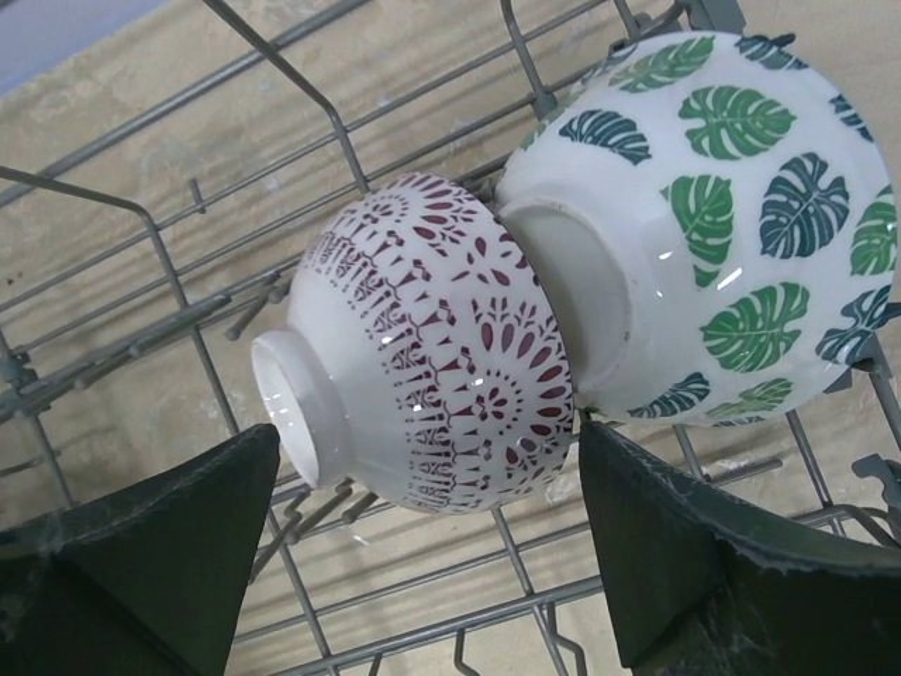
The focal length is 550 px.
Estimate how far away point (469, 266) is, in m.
0.136
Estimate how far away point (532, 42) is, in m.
0.272
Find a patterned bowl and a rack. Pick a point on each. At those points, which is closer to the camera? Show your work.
Patterned bowl: pixel (698, 207), depth ≈ 11.7 cm
Rack: pixel (33, 390), depth ≈ 28.2 cm
Compare the depths: 11.7 < 28.2
Closer to the camera: patterned bowl
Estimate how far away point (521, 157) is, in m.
0.150
